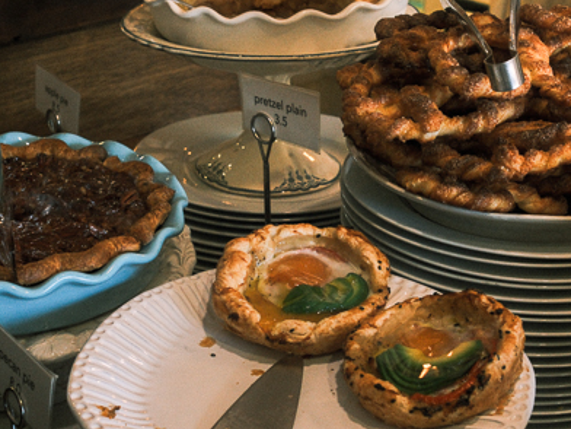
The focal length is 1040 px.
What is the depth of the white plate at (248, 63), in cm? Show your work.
Edge pixels: (122, 20), (364, 59)
Real span ≈ 29.9 cm
Span in the image = √((364 - 122)² + (59 - 20)²) = 245 px
Depth = focal length · real span / span in the image = 1040 · 29.9 / 245 = 126.9 cm
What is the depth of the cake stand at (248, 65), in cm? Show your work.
Edge pixels: (123, 19), (365, 59)
Real span ≈ 33.4 cm
Span in the image = √((365 - 123)² + (59 - 19)²) = 245 px
Depth = focal length · real span / span in the image = 1040 · 33.4 / 245 = 141.8 cm
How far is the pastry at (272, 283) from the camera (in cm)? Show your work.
Edge pixels: (212, 289), (389, 289)
Real span ≈ 16.1 cm
Span in the image = 389 - 212 = 177 px
Depth = focal length · real span / span in the image = 1040 · 16.1 / 177 = 94.6 cm
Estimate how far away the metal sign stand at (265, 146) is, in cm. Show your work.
Edge pixels: (254, 114), (271, 223)
Real span ≈ 12.6 cm
Span in the image = √((271 - 254)² + (223 - 114)²) = 110 px
Depth = focal length · real span / span in the image = 1040 · 12.6 / 110 = 119.1 cm
